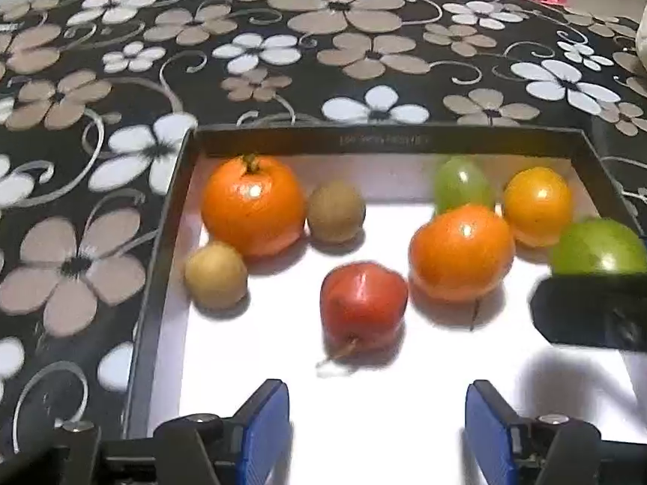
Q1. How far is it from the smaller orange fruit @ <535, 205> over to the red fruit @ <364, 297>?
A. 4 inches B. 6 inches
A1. A. 4 inches

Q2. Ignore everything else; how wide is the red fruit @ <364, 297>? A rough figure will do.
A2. 1 inch

